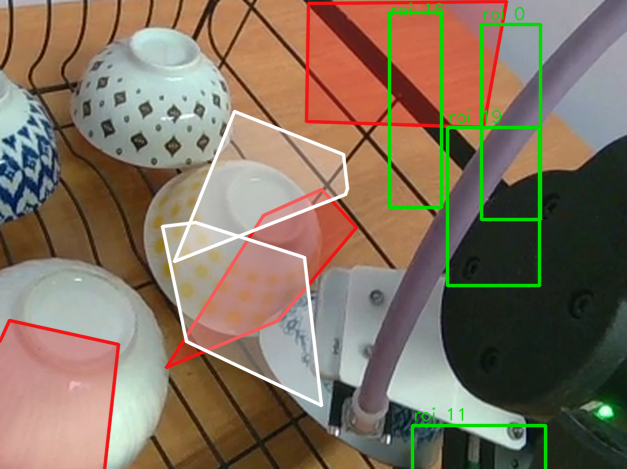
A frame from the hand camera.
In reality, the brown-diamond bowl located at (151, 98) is 10.6 centimetres wide.
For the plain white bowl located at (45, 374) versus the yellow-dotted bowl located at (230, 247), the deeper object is the yellow-dotted bowl.
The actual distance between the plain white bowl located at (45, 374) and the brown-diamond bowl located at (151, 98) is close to 19.8 centimetres.
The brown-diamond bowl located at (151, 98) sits 40.8 centimetres from the camera.
